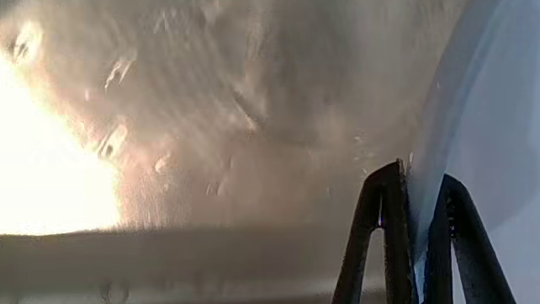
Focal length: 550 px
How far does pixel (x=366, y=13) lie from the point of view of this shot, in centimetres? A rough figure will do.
35 cm
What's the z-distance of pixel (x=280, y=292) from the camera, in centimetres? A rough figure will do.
37 cm
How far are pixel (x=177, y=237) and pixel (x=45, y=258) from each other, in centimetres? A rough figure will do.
7 cm
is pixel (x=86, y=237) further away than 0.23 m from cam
Yes
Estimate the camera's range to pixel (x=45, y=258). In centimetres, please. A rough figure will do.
33 cm
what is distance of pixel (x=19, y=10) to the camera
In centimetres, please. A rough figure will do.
30 cm
